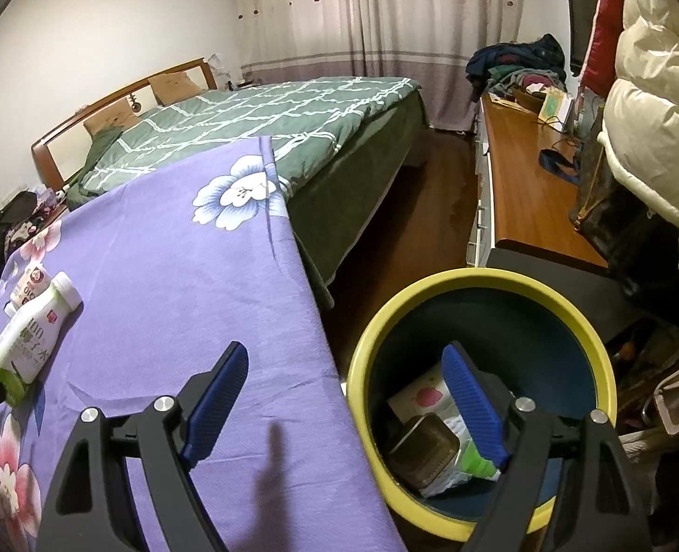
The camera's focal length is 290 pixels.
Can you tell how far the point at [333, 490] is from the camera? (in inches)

The point at [333, 490] sits about 4.0 in away.

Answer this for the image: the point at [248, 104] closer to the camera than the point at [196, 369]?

Nope

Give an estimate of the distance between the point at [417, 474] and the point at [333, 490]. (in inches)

Best guess: 7.3 in.

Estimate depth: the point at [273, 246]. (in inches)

Depth: 8.9 in.

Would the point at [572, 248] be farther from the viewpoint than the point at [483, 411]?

Yep

